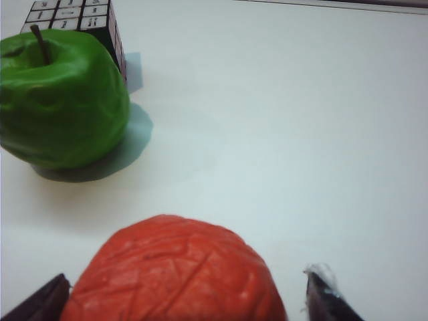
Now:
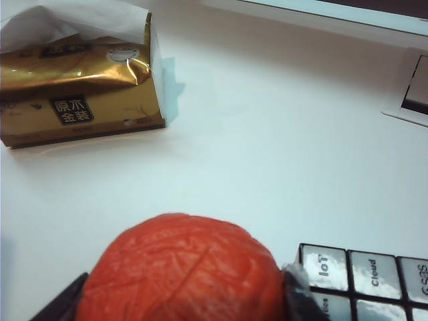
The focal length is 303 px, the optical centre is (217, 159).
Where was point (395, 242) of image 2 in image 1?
[132, 40]
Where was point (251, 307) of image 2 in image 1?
on the gripper
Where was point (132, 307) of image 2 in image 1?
on the gripper
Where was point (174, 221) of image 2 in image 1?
on the gripper
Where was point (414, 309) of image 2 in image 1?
[85, 7]
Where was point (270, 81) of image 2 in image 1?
out of view
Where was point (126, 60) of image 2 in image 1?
out of view
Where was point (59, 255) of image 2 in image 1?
out of view
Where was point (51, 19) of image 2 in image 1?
out of view
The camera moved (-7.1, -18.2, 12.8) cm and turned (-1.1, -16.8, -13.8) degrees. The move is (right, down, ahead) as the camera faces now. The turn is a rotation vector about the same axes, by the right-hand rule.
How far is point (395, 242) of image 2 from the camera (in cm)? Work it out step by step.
In image 1: (132, 40)
Lens distortion: small
With the camera's turn undone = (132, 40) rotated by (1.1, 16.8, 13.8) degrees = (253, 30)
Disparity in y = 30 - 242 = -212 px
Pixels from centre = 30 - 159 = -129 px
Depth = (focal length × move down - pixels from centre × move ahead) / disparity = (303 × (-18.2) - (-129) × 12.8) / (-212) = (-5514.6 - (-1651.2)) / (-212) = -3863.4 / (-212) = 18.2 cm
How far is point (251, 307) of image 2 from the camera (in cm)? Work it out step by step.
In image 1: it moves with the camera, so can't triangulate
Depth by eye ≈ 7.9 cm
